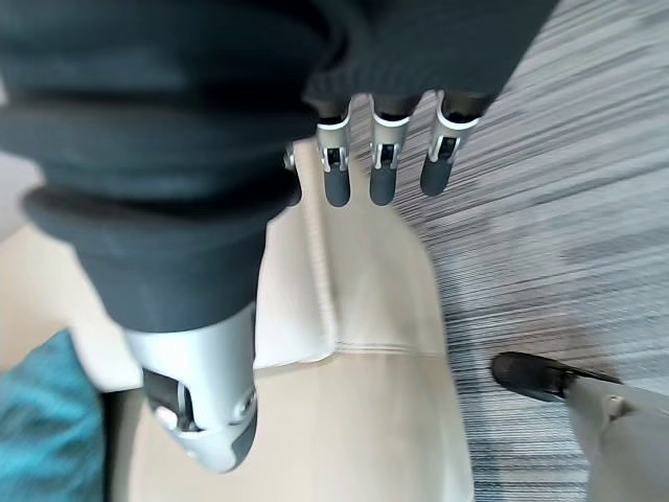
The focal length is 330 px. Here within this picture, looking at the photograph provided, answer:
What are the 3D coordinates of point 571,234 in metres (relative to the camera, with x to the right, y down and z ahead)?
(0.438, -0.056, 0.572)

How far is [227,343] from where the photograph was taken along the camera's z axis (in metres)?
0.067

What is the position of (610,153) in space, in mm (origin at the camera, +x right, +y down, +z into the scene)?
(509, -199, 571)

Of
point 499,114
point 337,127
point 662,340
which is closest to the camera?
point 337,127

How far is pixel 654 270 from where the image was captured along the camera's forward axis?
509mm

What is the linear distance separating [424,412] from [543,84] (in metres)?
0.688

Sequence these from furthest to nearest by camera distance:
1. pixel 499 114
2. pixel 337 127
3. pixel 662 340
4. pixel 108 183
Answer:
pixel 499 114 → pixel 662 340 → pixel 337 127 → pixel 108 183

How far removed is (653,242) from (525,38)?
665 mm

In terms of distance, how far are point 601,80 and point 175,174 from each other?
2.776ft

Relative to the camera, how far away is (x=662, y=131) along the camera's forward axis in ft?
1.779

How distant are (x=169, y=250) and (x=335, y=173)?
0.129 meters

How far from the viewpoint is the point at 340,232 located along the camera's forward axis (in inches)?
11.93

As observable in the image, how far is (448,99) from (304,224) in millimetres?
158

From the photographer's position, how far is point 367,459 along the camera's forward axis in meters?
0.274

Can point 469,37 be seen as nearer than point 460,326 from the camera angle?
Yes

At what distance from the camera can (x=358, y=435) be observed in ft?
0.914

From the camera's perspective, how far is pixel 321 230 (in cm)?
27.8

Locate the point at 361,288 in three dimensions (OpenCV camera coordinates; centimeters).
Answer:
(4.1, 2.0, 31.5)

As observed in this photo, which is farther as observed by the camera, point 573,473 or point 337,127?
point 573,473

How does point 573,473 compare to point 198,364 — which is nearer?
point 198,364

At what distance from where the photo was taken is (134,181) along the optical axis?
5.0 centimetres

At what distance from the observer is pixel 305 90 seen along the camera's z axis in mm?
60

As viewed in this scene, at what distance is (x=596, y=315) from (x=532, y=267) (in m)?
0.117
